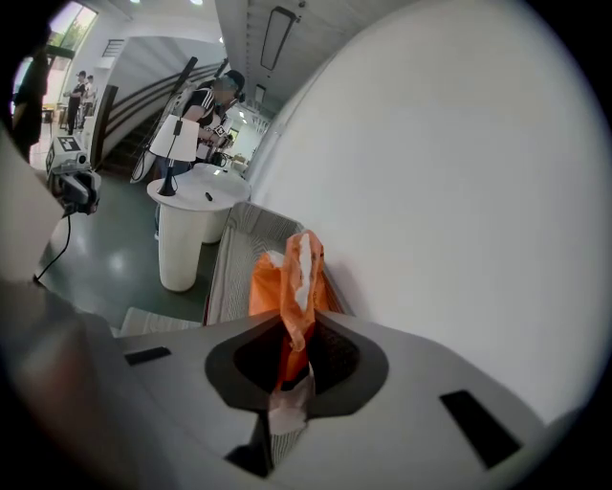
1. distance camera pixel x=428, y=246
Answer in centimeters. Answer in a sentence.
Pixel x=428, y=246 appears at a camera distance of 9.8 centimeters.
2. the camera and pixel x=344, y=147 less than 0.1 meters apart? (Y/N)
N.
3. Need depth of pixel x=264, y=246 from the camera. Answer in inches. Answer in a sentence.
From where the picture was taken, pixel x=264, y=246 is about 9.5 inches away.
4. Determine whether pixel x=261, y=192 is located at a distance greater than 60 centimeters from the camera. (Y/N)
Y.
